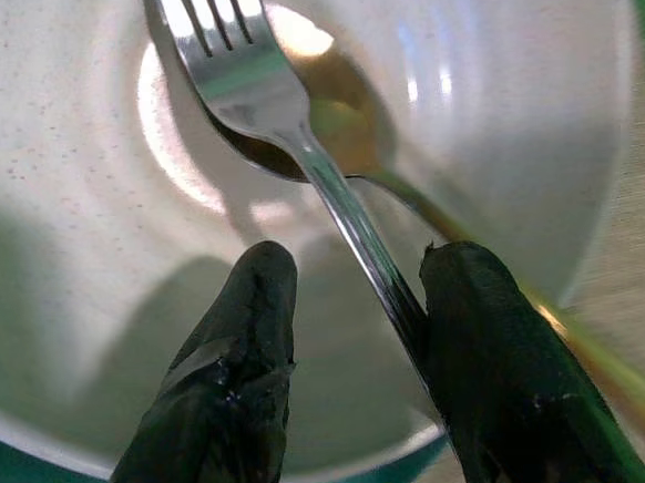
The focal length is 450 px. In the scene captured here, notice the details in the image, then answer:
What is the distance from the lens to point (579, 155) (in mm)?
121

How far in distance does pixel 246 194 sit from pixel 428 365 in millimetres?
71

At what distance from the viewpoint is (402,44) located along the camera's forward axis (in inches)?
5.34

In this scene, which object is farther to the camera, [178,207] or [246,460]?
[178,207]

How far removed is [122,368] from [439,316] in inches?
2.92

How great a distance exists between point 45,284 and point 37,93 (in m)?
0.04

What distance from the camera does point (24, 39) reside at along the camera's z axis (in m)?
0.10

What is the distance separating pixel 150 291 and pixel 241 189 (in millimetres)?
37

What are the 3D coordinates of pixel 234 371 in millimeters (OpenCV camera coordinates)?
(-12, 18, 64)

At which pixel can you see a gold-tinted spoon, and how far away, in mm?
(356, 139), 129 mm

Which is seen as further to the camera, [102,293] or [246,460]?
[102,293]

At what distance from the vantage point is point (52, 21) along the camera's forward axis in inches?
4.07

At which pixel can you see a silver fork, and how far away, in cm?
(256,91), 12.1 cm

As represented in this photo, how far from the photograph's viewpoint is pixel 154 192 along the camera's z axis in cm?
12.3

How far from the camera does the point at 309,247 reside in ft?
0.45

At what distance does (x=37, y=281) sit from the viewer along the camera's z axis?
0.346ft

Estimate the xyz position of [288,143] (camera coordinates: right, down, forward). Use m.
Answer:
(-0.009, -0.026, 0.117)

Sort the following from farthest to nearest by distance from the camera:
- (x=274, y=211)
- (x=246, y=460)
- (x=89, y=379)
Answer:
(x=274, y=211) > (x=89, y=379) > (x=246, y=460)

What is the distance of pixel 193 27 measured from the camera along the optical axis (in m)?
0.12
